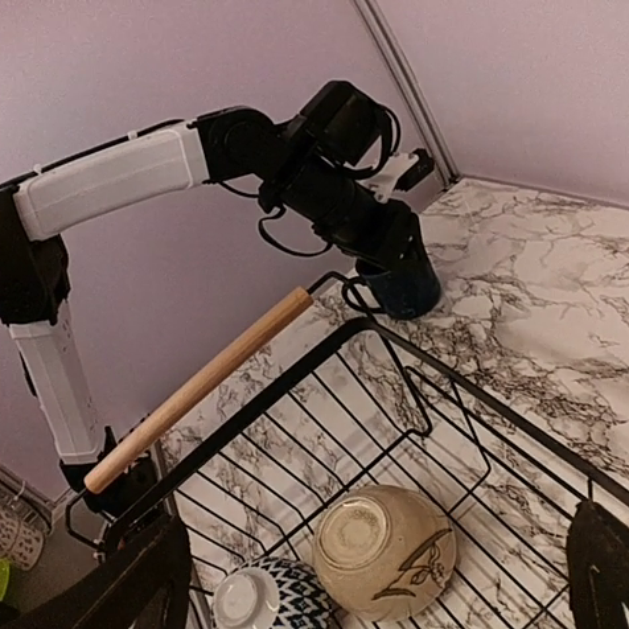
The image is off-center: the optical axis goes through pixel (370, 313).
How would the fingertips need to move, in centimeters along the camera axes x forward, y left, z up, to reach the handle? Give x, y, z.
(25.8, 6.2, 5.7)
